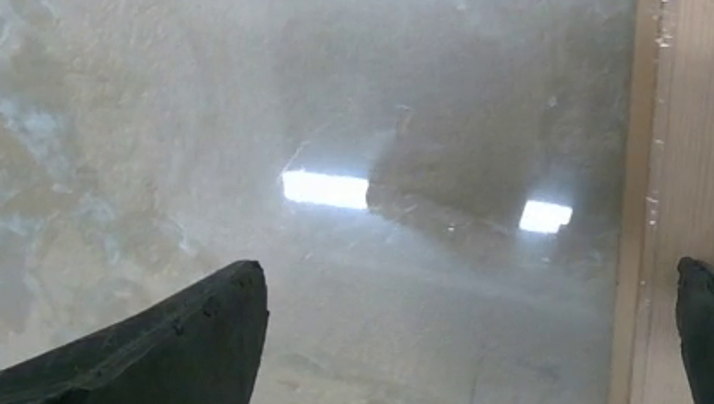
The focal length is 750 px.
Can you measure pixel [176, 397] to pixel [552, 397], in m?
They're about 0.111 metres apart.
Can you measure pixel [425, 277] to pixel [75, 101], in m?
They're about 0.103 metres apart.
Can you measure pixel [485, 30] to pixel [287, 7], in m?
They're about 0.048 metres apart.
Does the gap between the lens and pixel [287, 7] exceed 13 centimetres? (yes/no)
yes
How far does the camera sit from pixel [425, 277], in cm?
About 19.0 centimetres from the camera.
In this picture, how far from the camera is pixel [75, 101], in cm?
20.9 centimetres, roughly.
